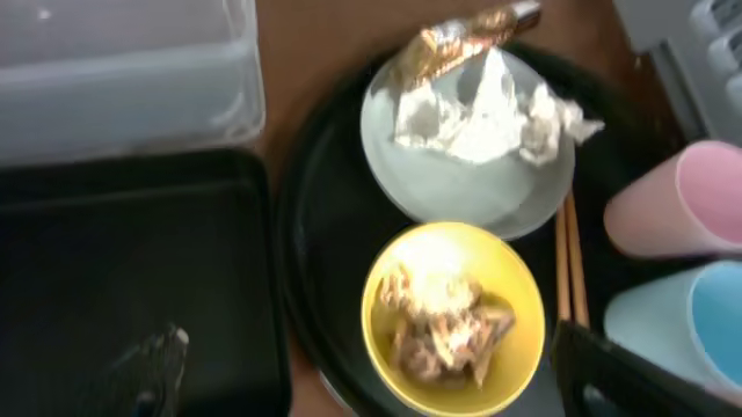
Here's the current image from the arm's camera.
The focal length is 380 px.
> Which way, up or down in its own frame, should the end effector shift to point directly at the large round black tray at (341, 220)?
The gripper should go down.
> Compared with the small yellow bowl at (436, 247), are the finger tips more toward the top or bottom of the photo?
The finger tips are closer to the bottom edge than the small yellow bowl at (436, 247).
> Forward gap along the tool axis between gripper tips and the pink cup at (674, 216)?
15.8 centimetres along the approach axis.
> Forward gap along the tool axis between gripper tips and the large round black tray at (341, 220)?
19.2 centimetres along the approach axis.
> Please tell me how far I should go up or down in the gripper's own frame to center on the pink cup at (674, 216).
For the arm to point straight at the pink cup at (674, 216), its up/down shift in the gripper's frame is 4.4 centimetres down.
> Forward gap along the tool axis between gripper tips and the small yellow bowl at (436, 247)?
16.5 centimetres along the approach axis.
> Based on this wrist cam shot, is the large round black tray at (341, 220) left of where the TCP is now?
Yep.
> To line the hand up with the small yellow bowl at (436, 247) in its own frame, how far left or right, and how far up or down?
Move the gripper 4.9 centimetres to the right and 7.3 centimetres down.
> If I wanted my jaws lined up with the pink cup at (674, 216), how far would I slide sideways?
About 21.0 centimetres to the right, I think.
